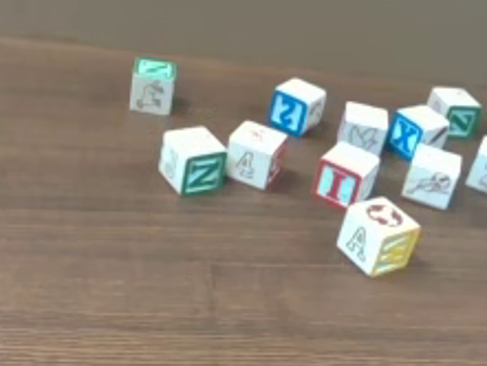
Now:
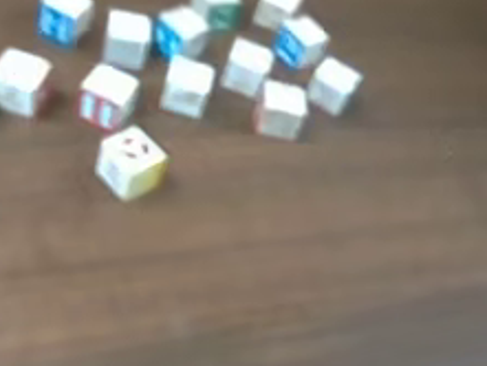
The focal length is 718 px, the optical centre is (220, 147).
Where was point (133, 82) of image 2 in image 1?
[375, 160]
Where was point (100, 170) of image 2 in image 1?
[341, 242]
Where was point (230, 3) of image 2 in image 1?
[470, 107]
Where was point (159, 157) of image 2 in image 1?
[413, 226]
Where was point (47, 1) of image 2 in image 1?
[281, 89]
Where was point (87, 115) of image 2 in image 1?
[323, 191]
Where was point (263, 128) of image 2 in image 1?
out of view
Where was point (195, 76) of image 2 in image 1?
[443, 161]
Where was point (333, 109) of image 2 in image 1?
out of view
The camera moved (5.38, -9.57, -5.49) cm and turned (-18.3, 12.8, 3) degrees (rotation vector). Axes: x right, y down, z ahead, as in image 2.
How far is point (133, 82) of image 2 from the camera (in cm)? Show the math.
Match in image 1: (375, 160)
Lens distortion: small
With the camera's turn undone = (375, 160) rotated by (18.3, -12.8, -3) degrees = (209, -79)
Disparity in y = -79 - 82 = -161 px
Pixels from centre = -79 - 147 = -226 px
Depth = (focal length * move down - pixels from centre * move ahead) / disparity = (718 * (-9.57) - (-226) * (-5.49)) / (-161) = (-6871.26 - 1240.74) / (-161) = -8112 / (-161) = 50.4 cm
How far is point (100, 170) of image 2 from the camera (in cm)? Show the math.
Match in image 1: (341, 242)
Lens distortion: small
With the camera's turn undone = (341, 242) rotated by (18.3, -12.8, -3) degrees = (177, 8)
Disparity in y = 8 - 170 = -162 px
Pixels from centre = 8 - 147 = -139 px
Depth = (focal length * move down - pixels from centre * move ahead) / disparity = (718 * (-9.57) - (-139) * (-5.49)) / (-162) = (-6871.26 - 763.11) / (-162) = -7634.37 / (-162) = 47.1 cm
